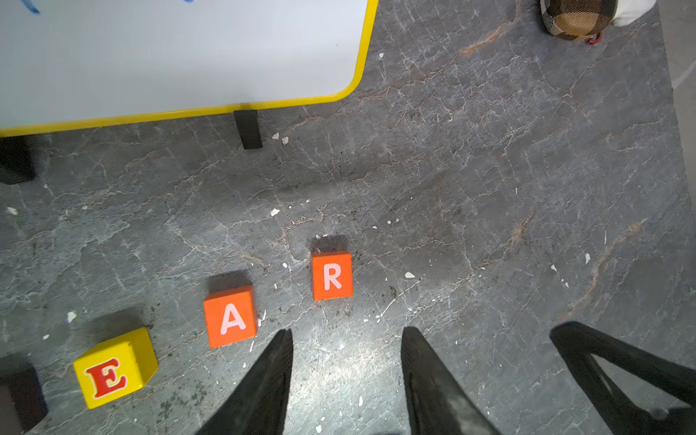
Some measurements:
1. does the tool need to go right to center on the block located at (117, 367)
no
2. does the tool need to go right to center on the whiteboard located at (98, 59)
no
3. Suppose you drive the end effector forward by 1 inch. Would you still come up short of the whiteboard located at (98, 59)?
yes
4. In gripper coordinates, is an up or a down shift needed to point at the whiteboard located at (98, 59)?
Move up.
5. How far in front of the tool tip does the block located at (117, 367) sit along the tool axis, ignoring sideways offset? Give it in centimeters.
Roughly 2.6 centimeters ahead of the tips.
